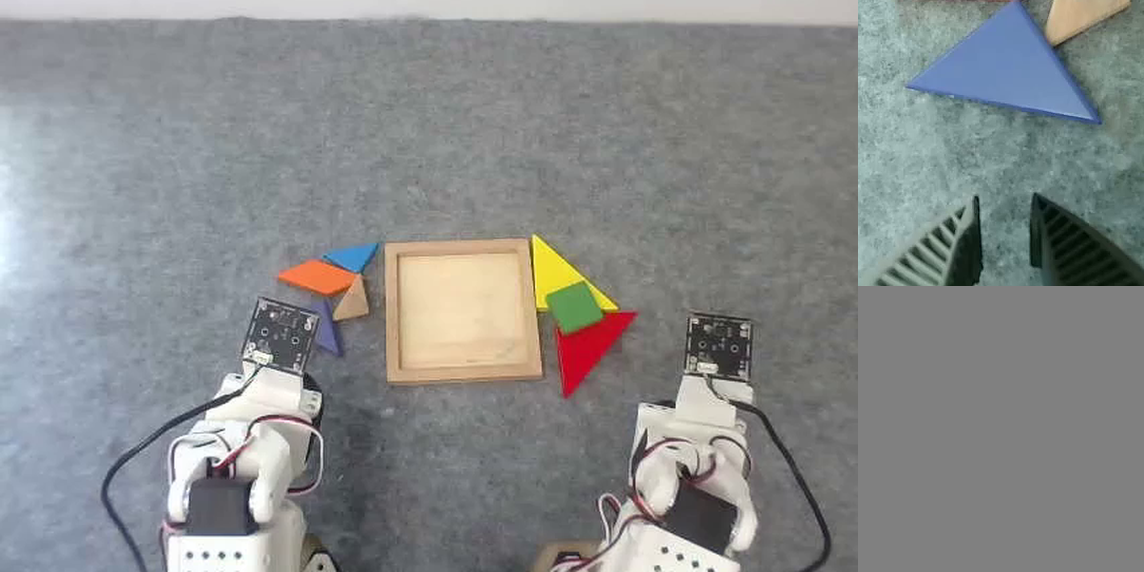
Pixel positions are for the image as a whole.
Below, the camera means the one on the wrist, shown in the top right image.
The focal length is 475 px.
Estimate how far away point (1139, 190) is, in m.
0.15
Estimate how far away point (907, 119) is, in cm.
16.8
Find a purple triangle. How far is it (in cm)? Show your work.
Position in the image: (1006, 74)
Opposite edges: (1003, 106), (1022, 5)
Size in pixels = √((1022 - 1003)² + (106 - 5)²) = 103 px
True size ≈ 3.3 cm
Distance from the camera = focal length × true size / size in pixels = 475 × 3.3 / 103 = 15.2 cm
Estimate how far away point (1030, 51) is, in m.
0.15
